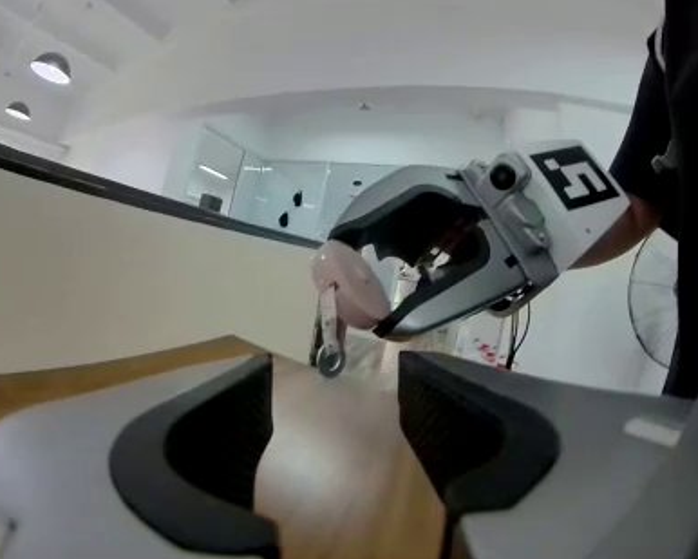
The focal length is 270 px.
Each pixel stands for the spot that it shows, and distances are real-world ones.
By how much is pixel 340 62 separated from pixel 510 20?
1.404m

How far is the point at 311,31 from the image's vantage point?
1.765 m

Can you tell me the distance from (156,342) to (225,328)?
18.7 centimetres

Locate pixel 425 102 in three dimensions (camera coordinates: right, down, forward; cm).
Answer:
(60.1, -131.8, 173.8)

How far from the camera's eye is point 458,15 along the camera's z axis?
4.607 feet

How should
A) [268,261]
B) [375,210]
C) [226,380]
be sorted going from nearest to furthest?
[226,380]
[375,210]
[268,261]

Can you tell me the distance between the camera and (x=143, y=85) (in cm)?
254.5

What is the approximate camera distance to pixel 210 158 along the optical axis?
129.08 inches

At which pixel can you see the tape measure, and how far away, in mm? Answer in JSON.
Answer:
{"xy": [357, 283], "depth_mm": 130}

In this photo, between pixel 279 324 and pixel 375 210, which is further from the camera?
pixel 279 324

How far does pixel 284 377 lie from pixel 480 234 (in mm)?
454

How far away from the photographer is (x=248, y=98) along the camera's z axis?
6.599 feet

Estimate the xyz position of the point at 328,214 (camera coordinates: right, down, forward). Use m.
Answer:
(-0.296, -0.915, 3.758)

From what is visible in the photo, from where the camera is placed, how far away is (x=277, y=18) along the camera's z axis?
1.867 metres

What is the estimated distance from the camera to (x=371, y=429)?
40.0 cm

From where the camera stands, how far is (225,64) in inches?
81.93

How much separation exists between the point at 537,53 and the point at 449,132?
1821mm
